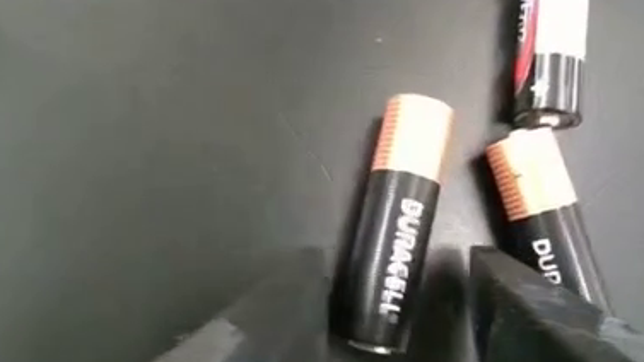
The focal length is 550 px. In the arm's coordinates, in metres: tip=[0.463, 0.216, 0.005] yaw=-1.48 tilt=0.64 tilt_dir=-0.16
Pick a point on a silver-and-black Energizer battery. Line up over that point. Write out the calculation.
Silver-and-black Energizer battery: pixel (550, 17)
Spot straight below the gripper: (393, 271)
Offset right in the picture ~ 0.031 m
Offset up in the picture ~ 0.051 m
Picture right, in the arm's axes = (cos(yaw), sin(yaw)) = (cos(-1.48), sin(-1.48)) = (0.091, -0.996)
Picture up, in the arm's axes = (-sin(yaw), cos(yaw)) = (0.996, 0.091)
Move = offset right * picture right + offset up * picture up = 0.031 * (0.091, -0.996) + 0.051 * (0.996, 0.091) = (0.054, -0.026) m
Target = tip + move = (0.463, 0.216) + (0.054, -0.026) = (0.517, 0.190) m
Length of the move = sqrt(0.054**2 + (-0.026)**2) = 0.060 m
Already lined up (within 0.02 m)? 0.060 >= 0.02, so no
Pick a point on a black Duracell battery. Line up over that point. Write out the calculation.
Black Duracell battery: pixel (397, 222)
Spot straight below the gripper: (393, 271)
Offset right in the picture ~ -0.002 m
Offset up in the picture ~ 0.008 m
Picture right, in the arm's axes = (cos(yaw), sin(yaw)) = (cos(-1.48), sin(-1.48)) = (0.091, -0.996)
Picture up, in the arm's axes = (-sin(yaw), cos(yaw)) = (0.996, 0.091)
Move = offset right * picture right + offset up * picture up = -0.002 * (0.091, -0.996) + 0.008 * (0.996, 0.091) = (0.008, 0.003) m
Target = tip + move = (0.463, 0.216) + (0.008, 0.003) = (0.471, 0.219) m
Length of the move = sqrt(0.008**2 + 0.003**2) = 0.009 m
Already lined up (within 0.02 m)? 0.009 < 0.02, so yes
